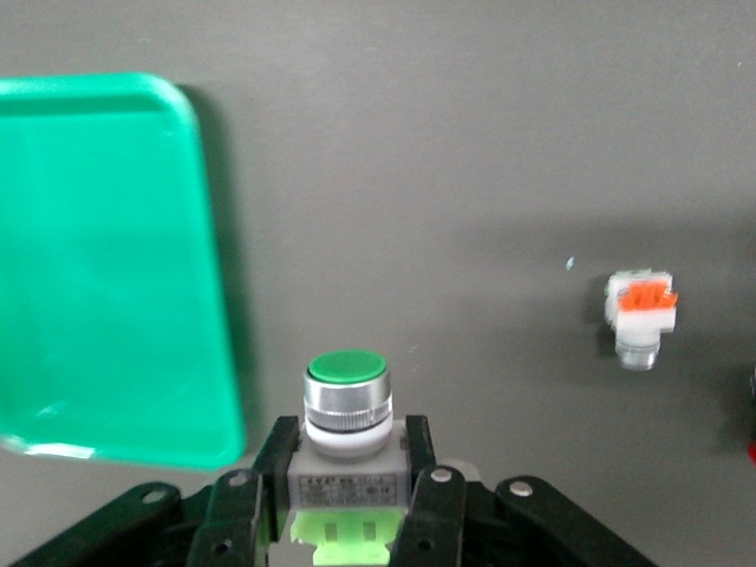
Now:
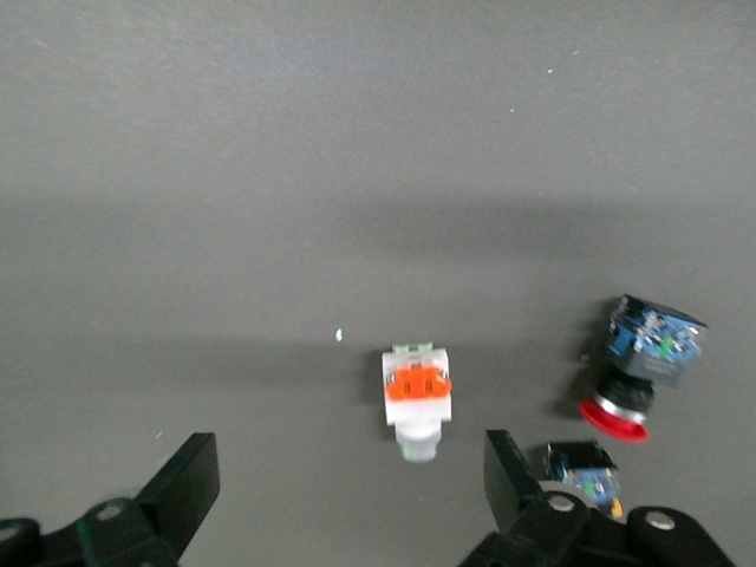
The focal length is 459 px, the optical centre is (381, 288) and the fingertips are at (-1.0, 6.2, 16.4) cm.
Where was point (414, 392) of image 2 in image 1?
[643, 303]
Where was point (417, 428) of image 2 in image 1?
[641, 337]
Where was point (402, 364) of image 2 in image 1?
[631, 280]
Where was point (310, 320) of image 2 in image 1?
[544, 252]
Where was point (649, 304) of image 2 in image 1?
out of view
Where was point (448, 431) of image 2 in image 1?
[664, 343]
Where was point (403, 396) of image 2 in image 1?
[633, 307]
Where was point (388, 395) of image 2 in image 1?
[618, 307]
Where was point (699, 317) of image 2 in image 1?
out of view
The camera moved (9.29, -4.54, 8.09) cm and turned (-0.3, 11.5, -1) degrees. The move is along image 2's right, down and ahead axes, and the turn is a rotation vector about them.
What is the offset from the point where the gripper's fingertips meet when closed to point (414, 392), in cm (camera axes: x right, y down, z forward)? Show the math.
Same point in image 1: (643, 303)
Lens distortion: small
Without the rotation = (643, 303) rotated by (0.3, -11.5, 1) degrees = (532, 303)
Parallax in x = 532 - 414 = 118 px
Pixels from centre = 532 - 381 = 151 px
Depth = (focal length * move right - pixels from centre * move ahead) / parallax = (459 * 9.29 - 151 * 8.09) / 118 = (4264.11 - 1221.59) / 118 = 3042.52 / 118 = 25.8 cm
Right of the camera = (x - centre x) * depth / focal length = (414 - 381) * 25.8 / 459 = 1.9 cm
Down from the camera = (y - centre y) * depth / focal length = (392 - 288) * 25.8 / 459 = 5.8 cm
Offset = (right, down, depth) - fingertips = (1.9, 5.8, 25.8) - (-1.0, 6.2, 16.4) = (2.9, -0.4, 9.4) cm
Is that point where the fingertips would close? no
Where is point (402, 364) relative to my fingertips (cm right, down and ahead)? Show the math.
Same point in image 1: (631, 280)
Lens distortion: small
Without the rotation = (631, 280) rotated by (0.3, -11.5, 1) degrees = (522, 282)
Parallax in x = 522 - 402 = 120 px
Pixels from centre = 522 - 381 = 141 px
Depth = (focal length * move right - pixels from centre * move ahead) / parallax = (459 * 9.29 - 141 * 8.09) / 120 = (4264.11 - 1140.69) / 120 = 3123.42 / 120 = 26.0 cm
Right of the camera = (x - centre x) * depth / focal length = (402 - 381) * 26.0 / 459 = 1.2 cm
Down from the camera = (y - centre y) * depth / focal length = (364 - 288) * 26.0 / 459 = 4.3 cm
Offset = (right, down, depth) - fingertips = (1.2, 4.3, 26.0) - (-1.0, 6.2, 16.4) = (2.2, -1.9, 9.6) cm
Is that point where the fingertips would close? no
